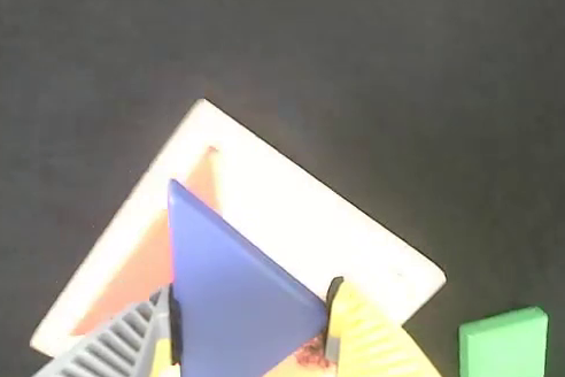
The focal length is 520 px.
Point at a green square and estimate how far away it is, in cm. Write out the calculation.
Pixel: (504, 345)
Edge pixels: (460, 362), (546, 340)
Apparent size = √((546 - 460)² + (362 - 340)²) = 89 px
Actual size ≈ 3.6 cm
Distance from the camera = focal length · actual size / apparent size = 520 · 3.6 / 89 = 21.0 cm
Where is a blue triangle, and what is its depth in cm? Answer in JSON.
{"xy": [249, 314], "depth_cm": 12.3}
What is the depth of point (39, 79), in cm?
17.4
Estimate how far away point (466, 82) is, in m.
0.185
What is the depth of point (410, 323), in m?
0.224
